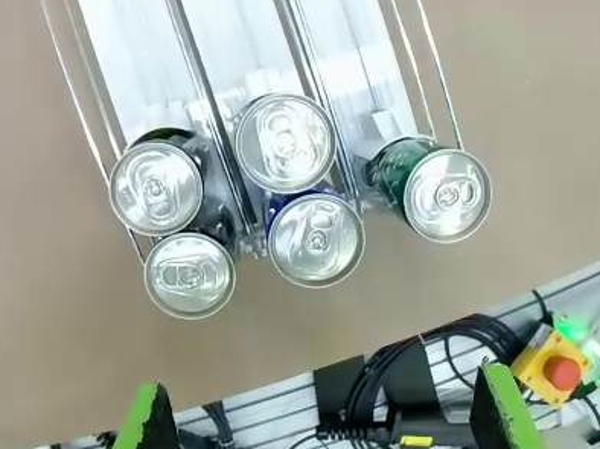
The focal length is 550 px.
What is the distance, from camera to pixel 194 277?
11.98 inches

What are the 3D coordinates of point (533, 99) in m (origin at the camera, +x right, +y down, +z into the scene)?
(0.199, -0.106, 0.432)

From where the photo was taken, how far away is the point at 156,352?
44.5cm

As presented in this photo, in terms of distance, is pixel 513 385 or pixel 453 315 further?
pixel 453 315

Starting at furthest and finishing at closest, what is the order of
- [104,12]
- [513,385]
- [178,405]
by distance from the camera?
[178,405] > [104,12] > [513,385]

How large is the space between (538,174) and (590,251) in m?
0.099

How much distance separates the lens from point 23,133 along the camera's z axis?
15.43 inches

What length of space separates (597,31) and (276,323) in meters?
0.386

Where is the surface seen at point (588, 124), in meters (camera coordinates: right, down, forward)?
(0.259, -0.091, 0.443)

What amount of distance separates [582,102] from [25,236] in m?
0.490

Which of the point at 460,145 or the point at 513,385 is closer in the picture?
the point at 513,385

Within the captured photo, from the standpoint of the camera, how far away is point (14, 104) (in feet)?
1.266

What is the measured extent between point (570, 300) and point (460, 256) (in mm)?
290

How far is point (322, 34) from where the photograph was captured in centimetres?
39.5

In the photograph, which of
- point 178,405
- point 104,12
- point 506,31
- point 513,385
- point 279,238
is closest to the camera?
point 513,385

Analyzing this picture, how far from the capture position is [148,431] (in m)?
0.121

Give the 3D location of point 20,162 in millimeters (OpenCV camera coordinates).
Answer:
(-221, -51, 397)

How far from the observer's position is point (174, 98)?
39.4 centimetres

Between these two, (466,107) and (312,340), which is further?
(312,340)

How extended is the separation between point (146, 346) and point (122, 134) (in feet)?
0.578

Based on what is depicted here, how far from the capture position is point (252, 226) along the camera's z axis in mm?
420

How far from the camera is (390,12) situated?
0.402 m

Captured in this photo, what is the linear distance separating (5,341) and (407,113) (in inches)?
15.32
